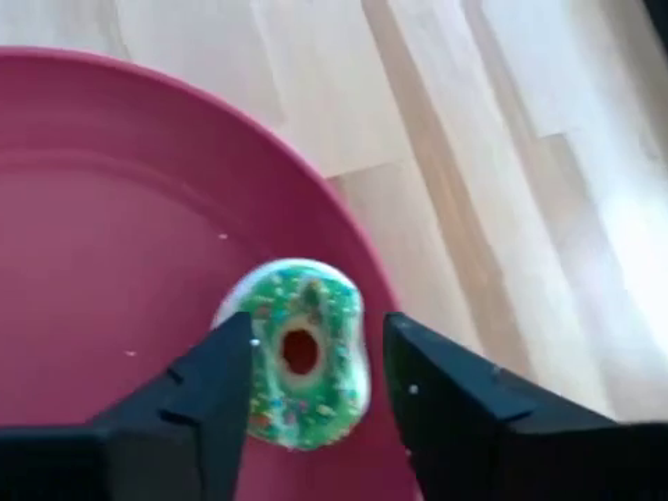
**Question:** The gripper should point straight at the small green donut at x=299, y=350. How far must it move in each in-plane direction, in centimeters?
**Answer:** Left 0.5 centimetres, down 0.9 centimetres.

